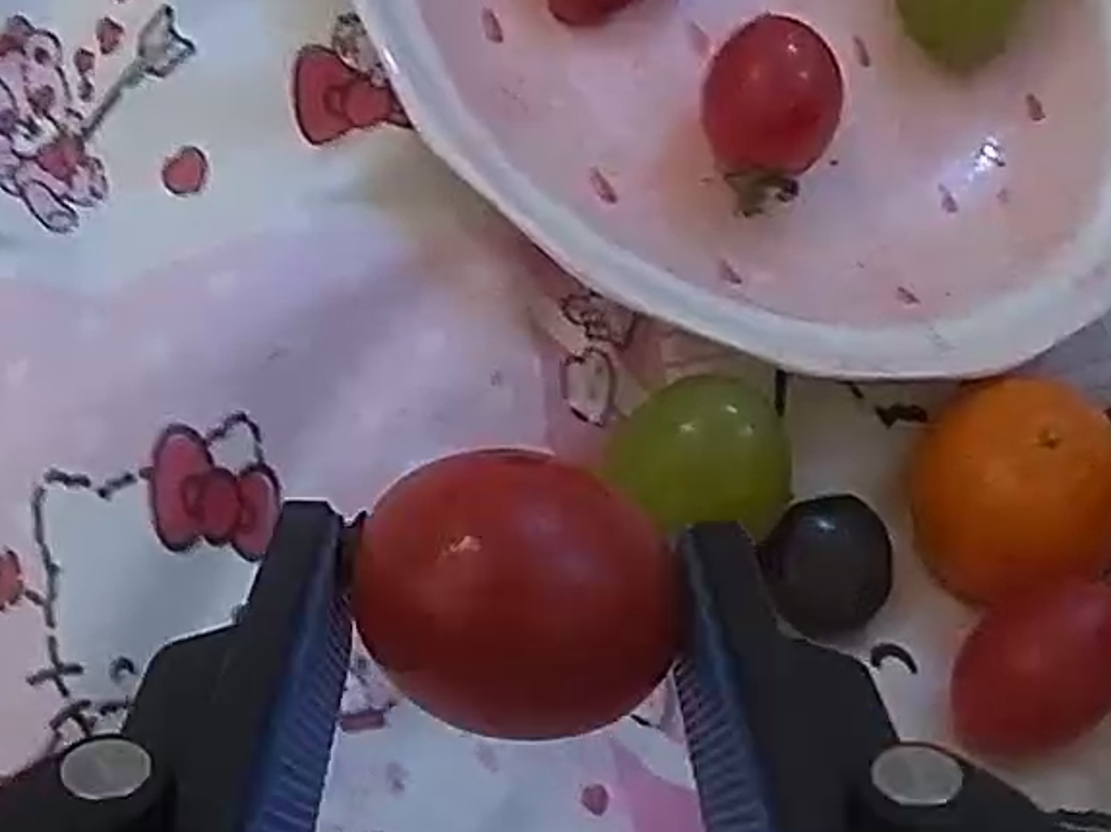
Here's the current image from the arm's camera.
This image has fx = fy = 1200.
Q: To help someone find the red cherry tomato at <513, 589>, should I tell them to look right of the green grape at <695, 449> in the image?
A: no
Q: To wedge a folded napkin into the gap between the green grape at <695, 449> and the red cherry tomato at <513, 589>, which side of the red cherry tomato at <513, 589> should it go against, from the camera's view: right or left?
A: right
